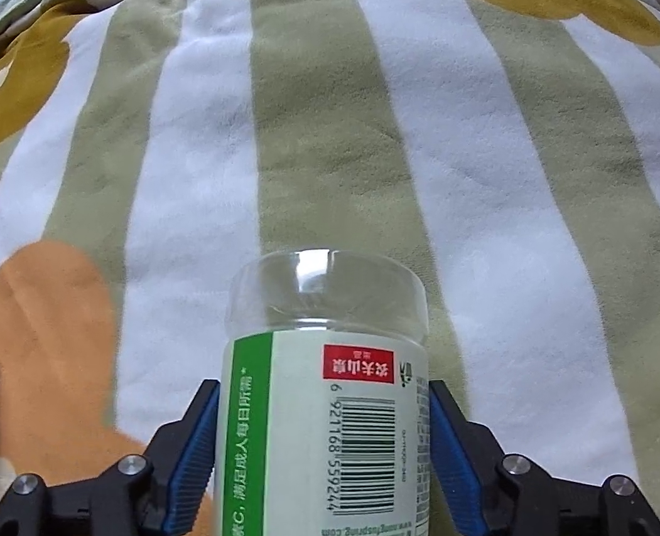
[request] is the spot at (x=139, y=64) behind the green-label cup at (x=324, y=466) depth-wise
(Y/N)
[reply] Y
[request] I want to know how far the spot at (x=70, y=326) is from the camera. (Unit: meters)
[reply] approx. 0.163 meters
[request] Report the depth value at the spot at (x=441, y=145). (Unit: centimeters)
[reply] approx. 18.9 centimeters
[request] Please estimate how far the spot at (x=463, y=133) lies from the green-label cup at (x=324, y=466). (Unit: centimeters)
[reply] approx. 17.7 centimeters
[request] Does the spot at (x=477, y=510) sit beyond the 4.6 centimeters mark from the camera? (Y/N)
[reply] Y
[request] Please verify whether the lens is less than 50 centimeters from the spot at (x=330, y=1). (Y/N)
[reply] Y
